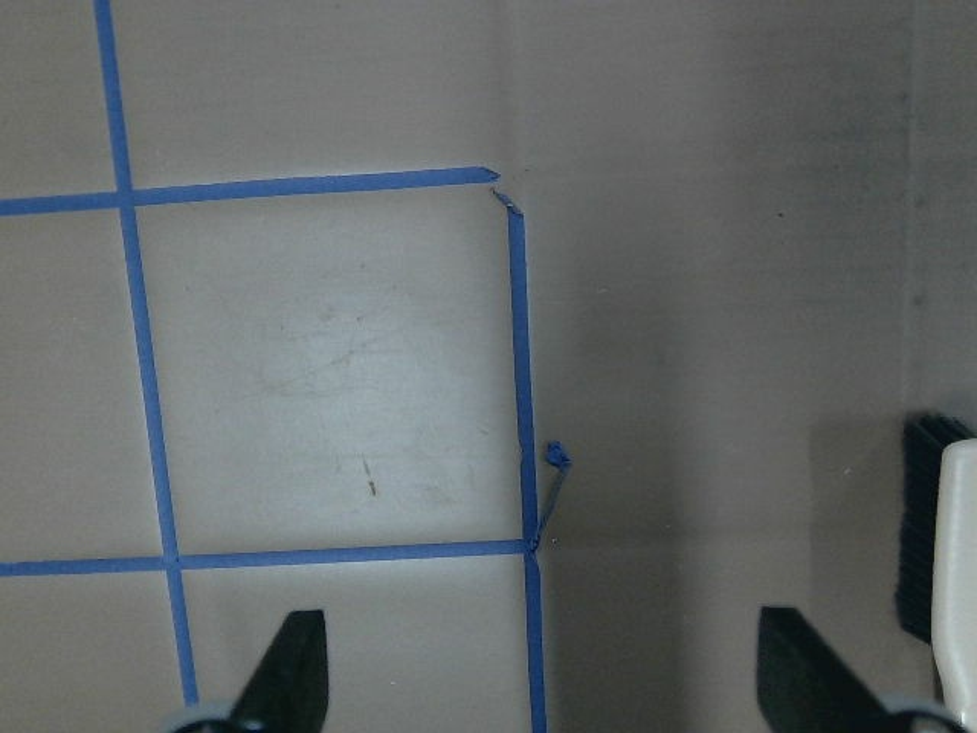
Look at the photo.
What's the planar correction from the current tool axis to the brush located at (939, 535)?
9.5 inches to the right / 2.5 inches down
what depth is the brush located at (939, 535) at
15.9 inches
